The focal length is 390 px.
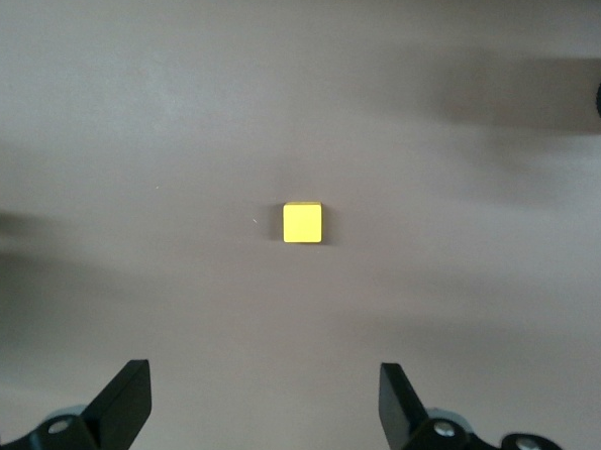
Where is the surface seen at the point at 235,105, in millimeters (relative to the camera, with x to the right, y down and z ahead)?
(-90, -166, 543)

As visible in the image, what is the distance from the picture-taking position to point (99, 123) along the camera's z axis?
55.4cm

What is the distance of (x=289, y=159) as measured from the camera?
1.806 ft

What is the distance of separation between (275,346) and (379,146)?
33.2 centimetres

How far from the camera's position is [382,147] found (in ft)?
1.782

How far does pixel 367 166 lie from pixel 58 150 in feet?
1.468

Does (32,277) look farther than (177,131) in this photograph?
Yes

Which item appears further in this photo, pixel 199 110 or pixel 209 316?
pixel 209 316

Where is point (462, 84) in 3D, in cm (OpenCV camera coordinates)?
(21.7, -18.9, 52.7)

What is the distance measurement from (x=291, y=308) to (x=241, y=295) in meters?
0.076

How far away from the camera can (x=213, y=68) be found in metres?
0.537

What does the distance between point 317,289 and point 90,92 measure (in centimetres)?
43.0

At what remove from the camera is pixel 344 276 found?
571mm

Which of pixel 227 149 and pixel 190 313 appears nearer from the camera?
pixel 227 149

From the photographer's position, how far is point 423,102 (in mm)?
532

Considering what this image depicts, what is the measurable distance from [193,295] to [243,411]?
0.666ft

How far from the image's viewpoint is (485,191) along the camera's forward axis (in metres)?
0.546

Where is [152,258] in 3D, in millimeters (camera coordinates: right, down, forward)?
(-222, 51, 579)

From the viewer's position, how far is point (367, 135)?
54.1 cm

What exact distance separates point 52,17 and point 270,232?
1.395 ft

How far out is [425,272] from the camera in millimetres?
565
